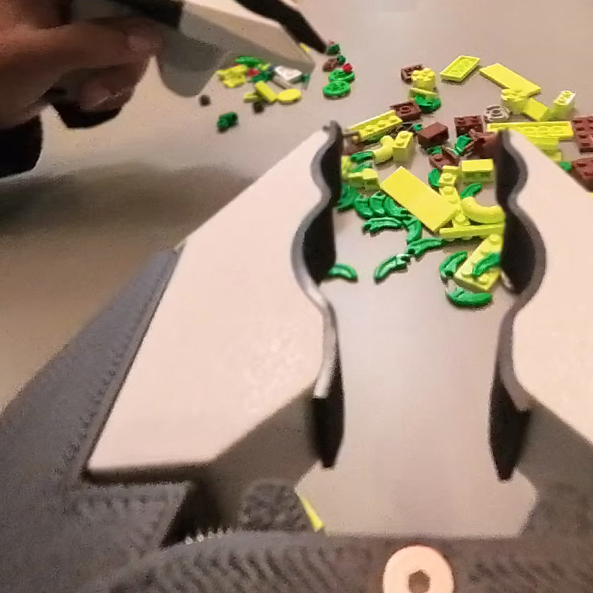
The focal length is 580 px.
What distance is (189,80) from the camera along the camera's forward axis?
0.973 feet

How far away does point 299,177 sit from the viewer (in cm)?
11.1

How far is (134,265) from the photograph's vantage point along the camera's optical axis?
300 mm

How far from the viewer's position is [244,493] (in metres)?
0.07

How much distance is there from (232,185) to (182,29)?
92 mm

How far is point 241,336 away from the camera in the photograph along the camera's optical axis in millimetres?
84

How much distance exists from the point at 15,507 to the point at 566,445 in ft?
0.19

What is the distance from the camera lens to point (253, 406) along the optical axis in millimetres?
75

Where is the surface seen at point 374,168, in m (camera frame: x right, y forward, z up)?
(0.044, 0.314, 0.073)

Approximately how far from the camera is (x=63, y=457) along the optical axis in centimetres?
7.5

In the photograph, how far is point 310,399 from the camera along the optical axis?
2.94 inches

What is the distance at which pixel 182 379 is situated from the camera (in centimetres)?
8.0

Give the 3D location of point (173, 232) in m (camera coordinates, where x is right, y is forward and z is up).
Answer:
(-0.059, 0.312, 0.036)

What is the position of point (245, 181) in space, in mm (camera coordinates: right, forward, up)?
(-27, 331, 67)
